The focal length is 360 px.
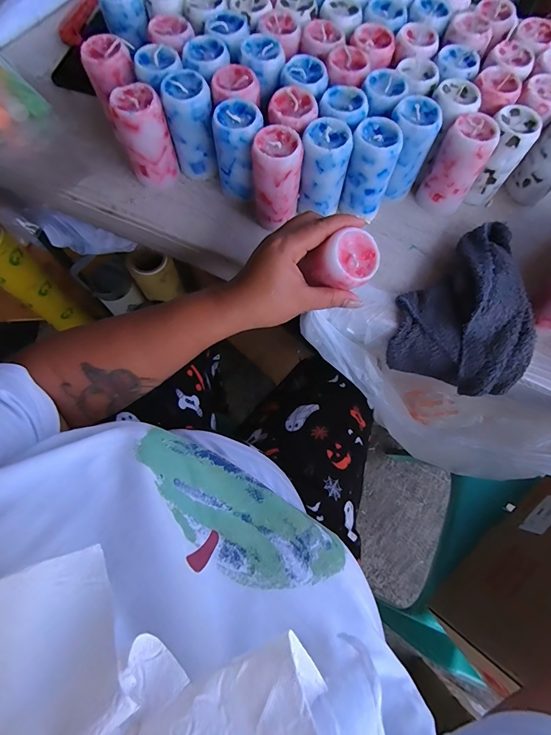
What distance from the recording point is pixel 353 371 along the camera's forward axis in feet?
1.42

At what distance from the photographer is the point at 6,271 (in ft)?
2.58

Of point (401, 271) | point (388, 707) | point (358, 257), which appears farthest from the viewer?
point (401, 271)

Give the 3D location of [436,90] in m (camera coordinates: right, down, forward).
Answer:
(0.175, -0.300, 0.391)

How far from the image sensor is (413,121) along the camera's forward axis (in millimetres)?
365

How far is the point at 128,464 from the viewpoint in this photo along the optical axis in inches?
8.86

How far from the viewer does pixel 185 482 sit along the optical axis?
0.24 metres

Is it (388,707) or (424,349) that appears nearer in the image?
(388,707)

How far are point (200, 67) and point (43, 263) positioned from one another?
42.27 inches

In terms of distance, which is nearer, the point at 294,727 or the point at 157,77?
the point at 294,727

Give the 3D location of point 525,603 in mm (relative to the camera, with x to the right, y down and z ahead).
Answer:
(308, 290, 445)

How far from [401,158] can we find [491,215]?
15.4cm

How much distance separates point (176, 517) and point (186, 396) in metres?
0.33

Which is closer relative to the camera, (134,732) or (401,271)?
(134,732)

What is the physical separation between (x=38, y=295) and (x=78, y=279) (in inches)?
4.42

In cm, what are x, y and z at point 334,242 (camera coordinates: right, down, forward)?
(5.0, -10.4, 30.2)

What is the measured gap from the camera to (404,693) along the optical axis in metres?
0.20

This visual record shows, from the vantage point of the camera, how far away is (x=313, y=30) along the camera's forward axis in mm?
413

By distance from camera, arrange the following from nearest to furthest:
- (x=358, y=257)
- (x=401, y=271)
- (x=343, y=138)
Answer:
(x=358, y=257)
(x=343, y=138)
(x=401, y=271)

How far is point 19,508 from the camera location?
184 mm

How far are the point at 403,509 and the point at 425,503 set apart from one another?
0.224 feet

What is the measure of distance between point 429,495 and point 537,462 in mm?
704

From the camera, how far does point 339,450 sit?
0.48 meters
